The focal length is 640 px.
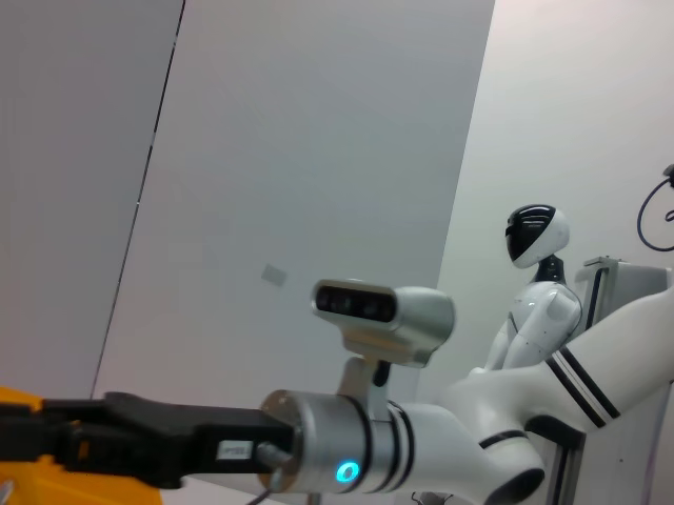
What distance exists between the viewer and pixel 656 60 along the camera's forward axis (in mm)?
2786

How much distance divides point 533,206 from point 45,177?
62.80 inches

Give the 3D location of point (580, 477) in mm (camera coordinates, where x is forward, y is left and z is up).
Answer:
(1813, -701, -622)

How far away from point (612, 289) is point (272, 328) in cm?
139.6

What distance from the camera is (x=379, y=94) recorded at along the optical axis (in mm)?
814

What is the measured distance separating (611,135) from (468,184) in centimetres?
63.8

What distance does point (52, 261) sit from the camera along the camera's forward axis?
2.674 feet

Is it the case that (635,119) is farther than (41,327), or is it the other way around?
(635,119)

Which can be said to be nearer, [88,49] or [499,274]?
[88,49]

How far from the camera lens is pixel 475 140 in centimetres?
280.2

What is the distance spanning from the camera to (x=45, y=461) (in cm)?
51.3

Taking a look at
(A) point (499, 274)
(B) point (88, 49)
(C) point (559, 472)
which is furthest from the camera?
(A) point (499, 274)

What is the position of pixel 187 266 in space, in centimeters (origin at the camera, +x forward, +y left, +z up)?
(82.4, 18.2, -1.4)

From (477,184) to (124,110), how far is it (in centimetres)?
216.1

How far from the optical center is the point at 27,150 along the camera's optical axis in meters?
0.81

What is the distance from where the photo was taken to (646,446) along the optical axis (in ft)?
5.89

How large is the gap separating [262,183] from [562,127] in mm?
2285

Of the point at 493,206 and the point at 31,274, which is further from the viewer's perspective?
the point at 493,206

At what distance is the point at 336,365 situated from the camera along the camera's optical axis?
0.79 m

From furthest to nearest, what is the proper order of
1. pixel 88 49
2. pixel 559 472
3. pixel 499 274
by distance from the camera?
pixel 499 274, pixel 559 472, pixel 88 49

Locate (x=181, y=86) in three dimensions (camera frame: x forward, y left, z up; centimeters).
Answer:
(84.7, 19.5, 22.2)

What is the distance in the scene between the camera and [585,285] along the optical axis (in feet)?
6.63

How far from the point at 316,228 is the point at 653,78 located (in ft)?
8.28
